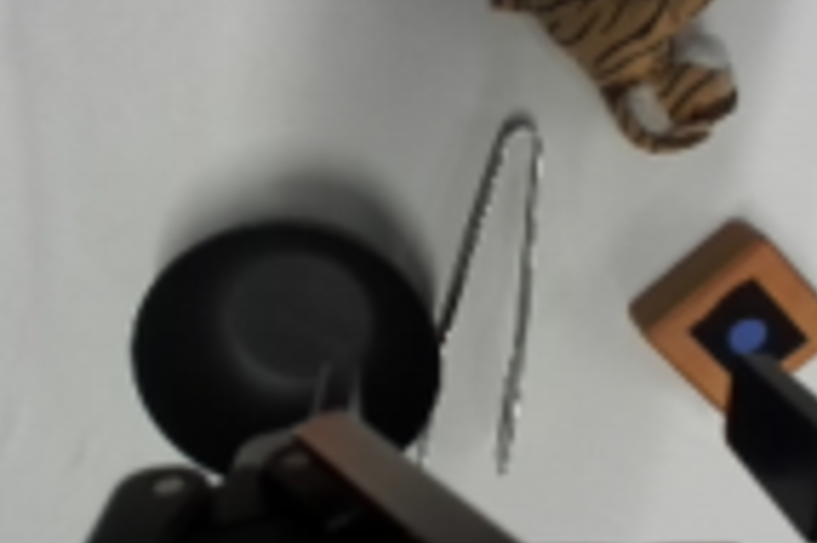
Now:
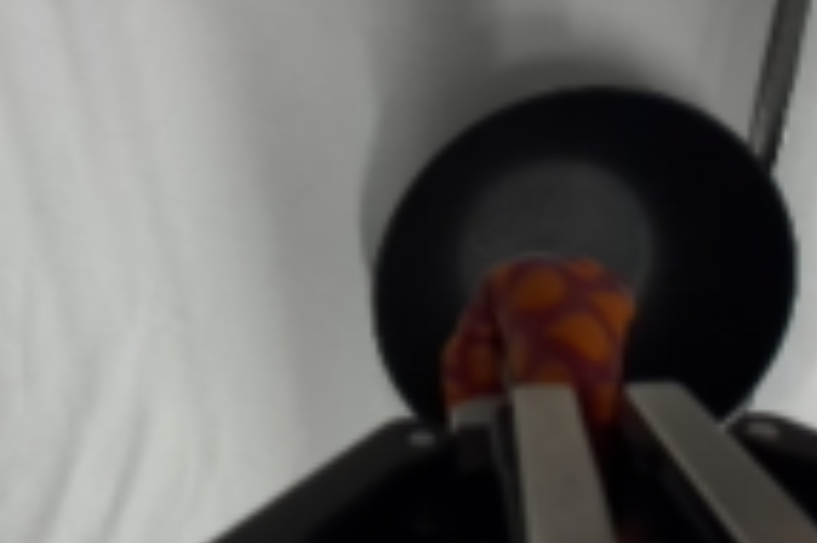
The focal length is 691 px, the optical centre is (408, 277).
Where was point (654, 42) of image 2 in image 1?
[392, 183]
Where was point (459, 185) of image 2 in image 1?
[227, 259]
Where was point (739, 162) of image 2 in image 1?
[411, 294]
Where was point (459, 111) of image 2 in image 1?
[241, 202]
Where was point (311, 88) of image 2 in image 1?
[127, 161]
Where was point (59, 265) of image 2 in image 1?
out of view
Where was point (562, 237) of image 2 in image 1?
[307, 308]
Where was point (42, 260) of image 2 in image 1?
out of view
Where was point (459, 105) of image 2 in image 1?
[241, 198]
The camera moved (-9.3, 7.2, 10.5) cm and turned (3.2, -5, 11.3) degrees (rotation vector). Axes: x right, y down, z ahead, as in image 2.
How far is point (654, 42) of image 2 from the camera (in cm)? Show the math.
Same point in image 1: (392, 183)
Lens distortion: small
With the camera's turn undone = (392, 183) rotated by (-3.2, 5, -11.3) degrees = (438, 221)
Disparity in x = 438 - 654 = -216 px
Pixels from centre = 438 - 408 = 30 px
Depth = (focal length · move right - pixels from centre · move ahead) / disparity = (691 · (-9.3) - 30 · 10.5) / (-216) = (-6426.3 - 315) / (-216) = -6741.3 / (-216) = 31.2 cm
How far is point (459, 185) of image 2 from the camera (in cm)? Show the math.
Same point in image 1: (227, 259)
Lens distortion: small
With the camera's turn undone = (227, 259) rotated by (-3.2, 5, -11.3) degrees = (293, 327)
Disparity in x = 293 - 459 = -166 px
Pixels from centre = 293 - 408 = -115 px
Depth = (focal length · move right - pixels from centre · move ahead) / disparity = (691 · (-9.3) - (-115) · 10.5) / (-166) = (-6426.3 - (-1207.5)) / (-166) = -5218.8 / (-166) = 31.4 cm
